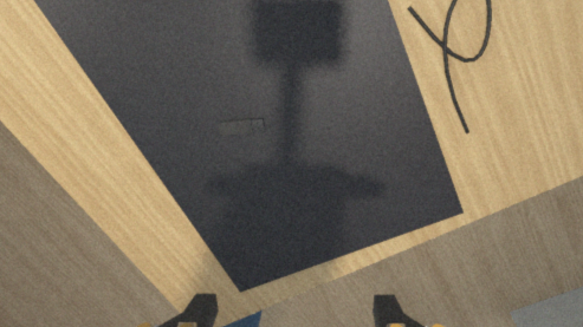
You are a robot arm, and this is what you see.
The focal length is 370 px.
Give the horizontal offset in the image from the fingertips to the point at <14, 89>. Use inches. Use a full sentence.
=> I need to move sideways to line up with the point at <14, 89>, and the move is 11.7 inches to the left.
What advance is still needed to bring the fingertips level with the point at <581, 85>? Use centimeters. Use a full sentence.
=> Measured along the approach axis, the fingertips are short of the point at <581, 85> by 23.7 centimeters.
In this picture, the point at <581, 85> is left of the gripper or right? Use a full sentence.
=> Compared with the jaws, the point at <581, 85> is off to the right.
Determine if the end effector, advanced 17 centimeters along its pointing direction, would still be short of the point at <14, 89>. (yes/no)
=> Yes
